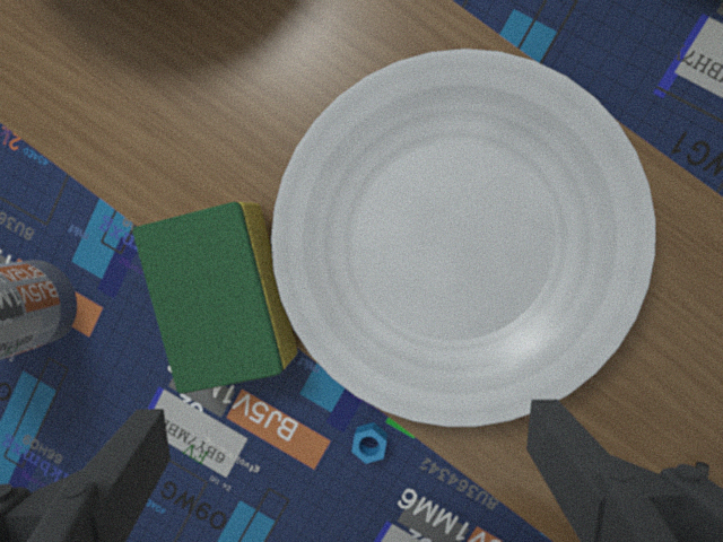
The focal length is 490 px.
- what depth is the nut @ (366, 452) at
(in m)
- 0.297 m
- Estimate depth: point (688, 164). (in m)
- 0.263 m
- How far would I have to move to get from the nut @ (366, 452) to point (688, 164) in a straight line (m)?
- 0.243 m
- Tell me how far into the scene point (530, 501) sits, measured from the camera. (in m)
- 0.294 m
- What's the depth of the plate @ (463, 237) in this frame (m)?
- 0.277 m
